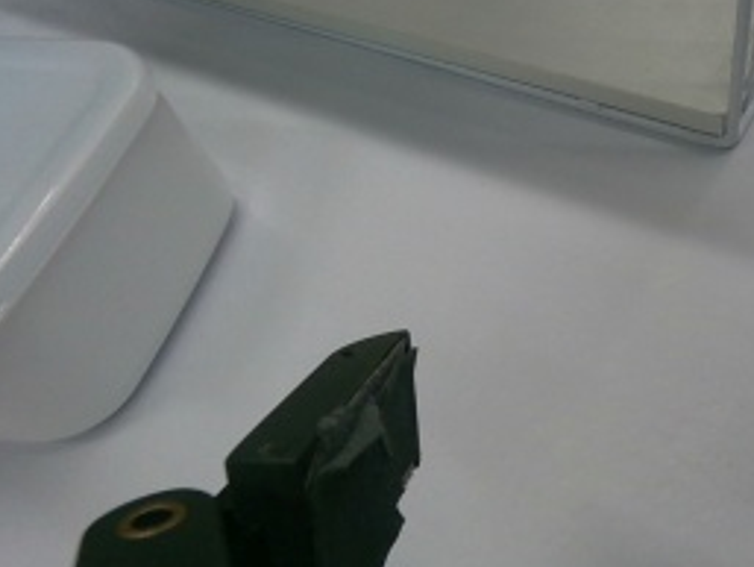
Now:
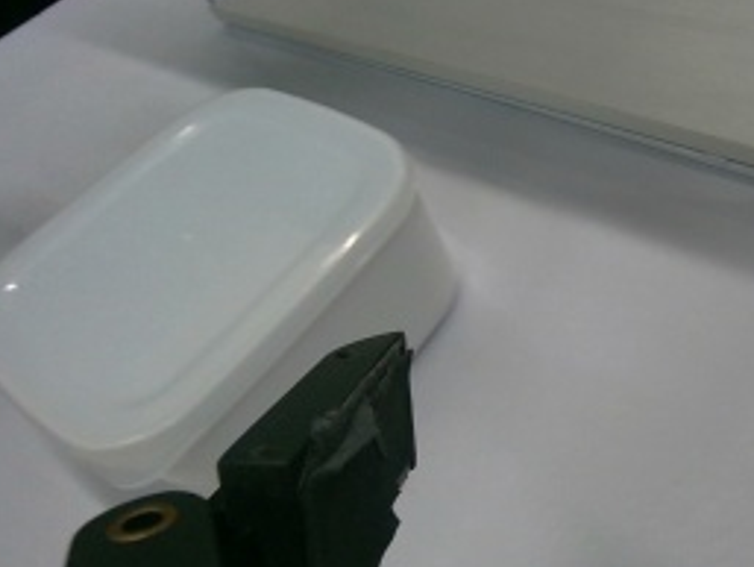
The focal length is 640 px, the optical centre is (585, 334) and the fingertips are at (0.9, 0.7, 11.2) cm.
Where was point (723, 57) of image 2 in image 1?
[593, 2]
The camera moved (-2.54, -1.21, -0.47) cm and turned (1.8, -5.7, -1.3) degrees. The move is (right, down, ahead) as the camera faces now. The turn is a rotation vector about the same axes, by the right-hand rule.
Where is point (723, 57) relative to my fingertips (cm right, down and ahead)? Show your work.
Same point in image 1: (593, 2)
Lens distortion: small
With the camera's turn undone = (593, 2) rotated by (-1.8, 5.7, 1.3) degrees = (664, 26)
Disparity in x = 664 - 723 = -59 px
Pixels from centre = 664 - 585 = 79 px
Depth = (focal length * move right - pixels from centre * move ahead) / disparity = (640 * (-2.54) - 79 * (-0.47)) / (-59) = (-1625.6 - (-37.13)) / (-59) = -1588.47 / (-59) = 26.9 cm
Right of the camera = (x - centre x) * depth / focal length = (723 - 585) * 26.9 / 640 = 5.8 cm
Down from the camera = (y - centre y) * depth / focal length = (57 - 334) * 26.9 / 640 = -11.6 cm
Offset = (right, down, depth) - fingertips = (5.8, -11.6, 26.9) - (0.9, 0.7, 11.2) = (4.9, -12.3, 15.7) cm
Between the fingers? no
